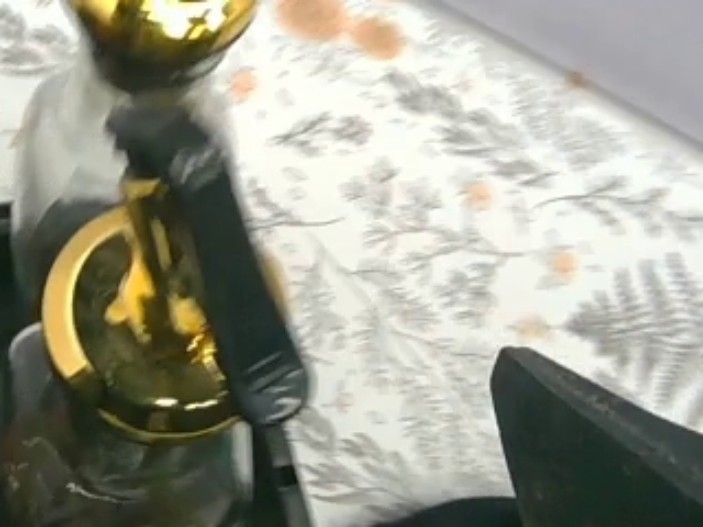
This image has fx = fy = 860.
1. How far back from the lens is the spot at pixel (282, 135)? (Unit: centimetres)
Close to 44.8 centimetres.
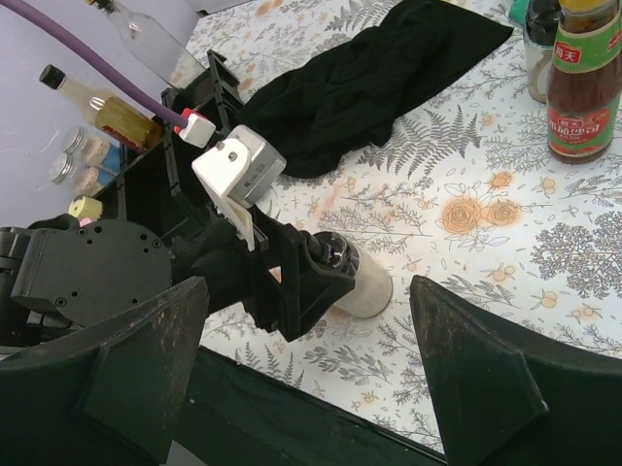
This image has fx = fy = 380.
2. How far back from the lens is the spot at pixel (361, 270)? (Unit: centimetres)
Close to 36.5 centimetres.
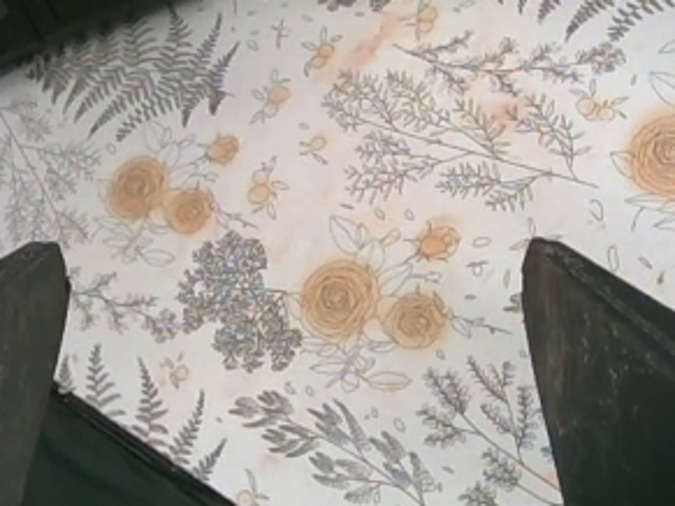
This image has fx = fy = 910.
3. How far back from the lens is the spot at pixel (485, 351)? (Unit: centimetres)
Close to 42.1 centimetres.
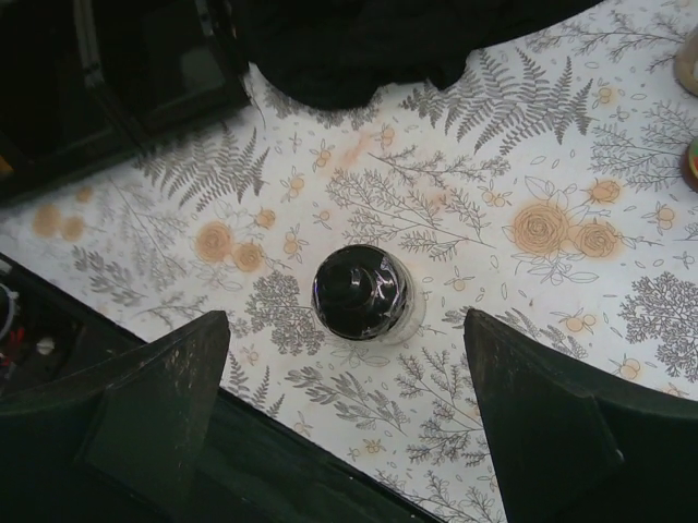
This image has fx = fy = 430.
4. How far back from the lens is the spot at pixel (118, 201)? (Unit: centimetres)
Close to 44.6 centimetres.
